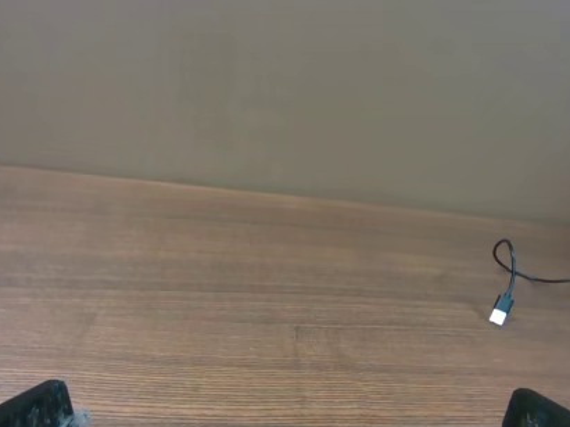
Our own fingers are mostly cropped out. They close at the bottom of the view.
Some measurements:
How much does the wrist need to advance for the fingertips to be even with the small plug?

approximately 312mm

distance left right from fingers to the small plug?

right 212mm

